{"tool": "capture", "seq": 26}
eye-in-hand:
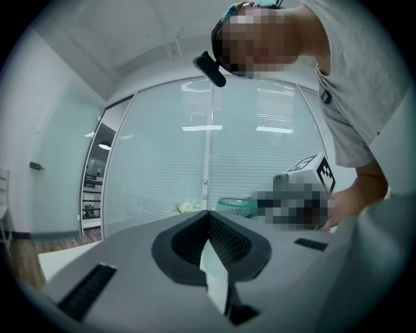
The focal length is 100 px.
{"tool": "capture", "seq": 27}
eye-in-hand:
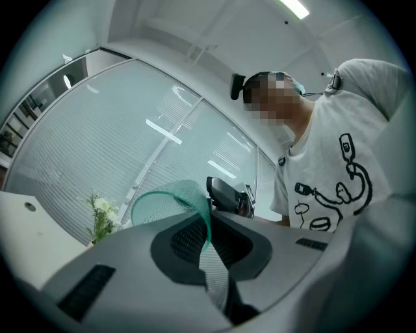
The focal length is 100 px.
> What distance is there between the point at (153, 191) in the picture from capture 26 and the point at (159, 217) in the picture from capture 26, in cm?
My estimate is 19.7 centimeters.
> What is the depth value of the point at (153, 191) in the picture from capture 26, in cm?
Depth: 68.1 centimeters.
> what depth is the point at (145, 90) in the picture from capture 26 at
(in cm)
106.6 centimeters or so.
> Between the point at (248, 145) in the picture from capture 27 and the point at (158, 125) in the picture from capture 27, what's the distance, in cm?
About 120.8 centimeters.
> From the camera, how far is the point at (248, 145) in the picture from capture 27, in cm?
Roughly 138.9 centimeters from the viewpoint.
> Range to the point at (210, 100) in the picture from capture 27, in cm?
Roughly 117.9 centimeters from the viewpoint.
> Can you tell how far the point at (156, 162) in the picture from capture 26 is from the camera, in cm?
Somewhere near 73.6 centimeters.
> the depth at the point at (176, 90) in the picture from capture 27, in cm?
Maybe 92.2 centimeters.
